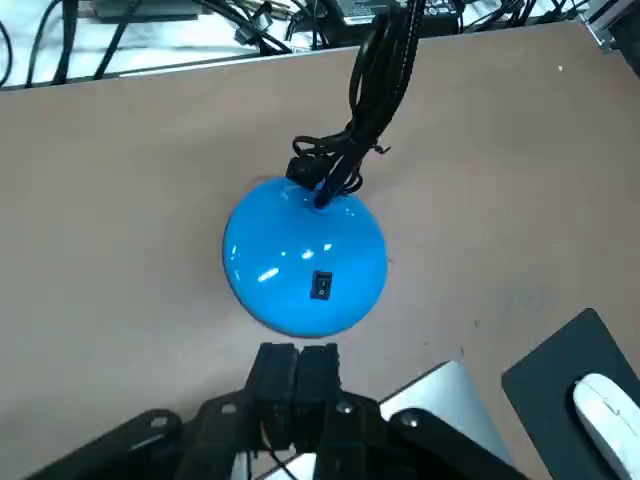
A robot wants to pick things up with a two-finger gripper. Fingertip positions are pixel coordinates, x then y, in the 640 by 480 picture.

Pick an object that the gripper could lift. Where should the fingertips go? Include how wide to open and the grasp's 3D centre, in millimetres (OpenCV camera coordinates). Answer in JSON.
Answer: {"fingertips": [[292, 287], [338, 294]], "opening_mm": 37, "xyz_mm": [-6, 36, 297]}

